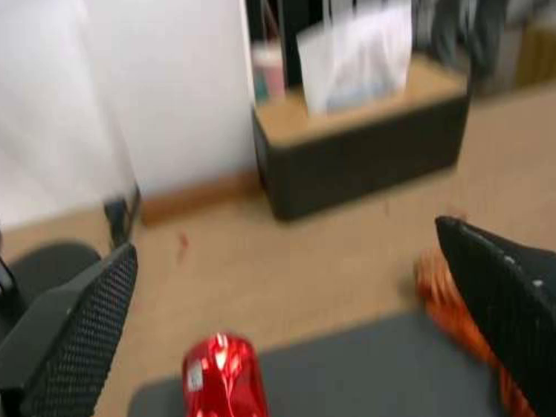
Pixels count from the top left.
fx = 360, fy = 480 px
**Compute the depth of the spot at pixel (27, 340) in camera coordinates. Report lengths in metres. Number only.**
0.074

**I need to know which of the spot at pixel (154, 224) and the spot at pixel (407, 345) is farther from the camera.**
spot at pixel (154, 224)

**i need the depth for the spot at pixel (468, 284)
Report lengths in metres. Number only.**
0.109

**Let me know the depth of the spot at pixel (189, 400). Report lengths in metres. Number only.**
0.265

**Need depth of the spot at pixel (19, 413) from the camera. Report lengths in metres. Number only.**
0.064

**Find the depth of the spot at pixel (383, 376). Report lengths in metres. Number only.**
0.317

